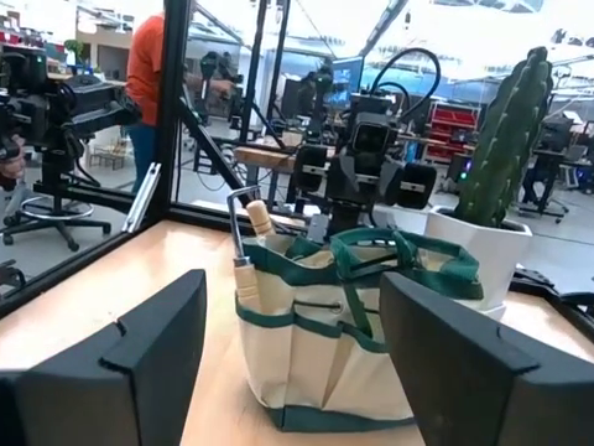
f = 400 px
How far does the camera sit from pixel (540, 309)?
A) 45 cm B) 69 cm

B) 69 cm

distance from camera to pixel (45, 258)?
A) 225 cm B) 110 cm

A) 225 cm

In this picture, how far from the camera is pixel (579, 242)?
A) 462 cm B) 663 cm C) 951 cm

A) 462 cm

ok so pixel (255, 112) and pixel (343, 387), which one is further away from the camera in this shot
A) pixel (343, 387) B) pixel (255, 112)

B) pixel (255, 112)

